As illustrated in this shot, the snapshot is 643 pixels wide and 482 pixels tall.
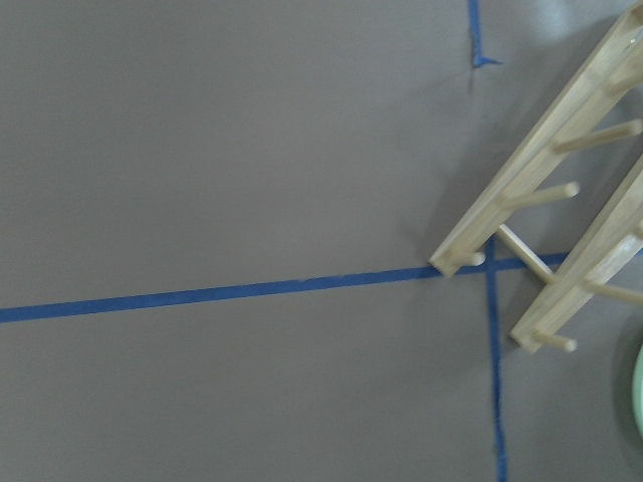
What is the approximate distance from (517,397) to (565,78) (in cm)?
28.8

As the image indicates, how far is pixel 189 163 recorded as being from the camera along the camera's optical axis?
0.363m

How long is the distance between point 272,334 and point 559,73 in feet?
1.124

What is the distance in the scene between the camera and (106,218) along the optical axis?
35.1 centimetres

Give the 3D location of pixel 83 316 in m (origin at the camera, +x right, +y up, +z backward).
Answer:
(-0.176, -0.054, -0.346)

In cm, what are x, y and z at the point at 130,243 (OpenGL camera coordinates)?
(-14.5, 0.0, -35.3)

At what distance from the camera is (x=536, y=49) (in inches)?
16.45

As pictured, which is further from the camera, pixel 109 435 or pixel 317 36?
pixel 317 36

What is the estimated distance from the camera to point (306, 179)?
1.246 ft

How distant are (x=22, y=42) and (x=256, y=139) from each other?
0.183m

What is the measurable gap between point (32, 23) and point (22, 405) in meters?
0.280

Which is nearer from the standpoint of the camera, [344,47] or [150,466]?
[150,466]

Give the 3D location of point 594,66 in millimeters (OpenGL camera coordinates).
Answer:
(235, 153, -401)

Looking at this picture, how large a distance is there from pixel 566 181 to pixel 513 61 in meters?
0.117

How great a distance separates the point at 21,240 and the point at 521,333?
0.408 metres

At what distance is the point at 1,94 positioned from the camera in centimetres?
33.8

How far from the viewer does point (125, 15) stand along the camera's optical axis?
0.355 metres

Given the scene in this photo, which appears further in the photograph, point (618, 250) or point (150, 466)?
point (618, 250)

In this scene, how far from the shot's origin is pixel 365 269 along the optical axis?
388mm

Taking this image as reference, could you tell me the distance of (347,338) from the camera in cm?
38.4

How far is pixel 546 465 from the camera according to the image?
414 millimetres
